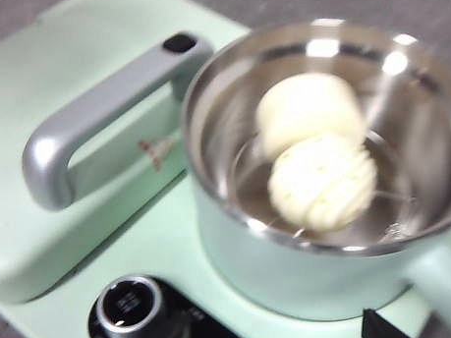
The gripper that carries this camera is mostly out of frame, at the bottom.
Say the move that gets the fingers lined up with the smooth bun @ 307,107. (Unit: centimetres)
1.7 centimetres to the right, then 4.1 centimetres up
Estimate the gripper-frame move that brings the fingertips to the pleated bun @ 323,180. (Unit: centimetres)
2.4 centimetres to the right, then 1.0 centimetres up, then 11.1 centimetres forward
fingertips to the smooth bun @ 307,107, forward component along the tool axis only, in centimetres?
15.0 centimetres
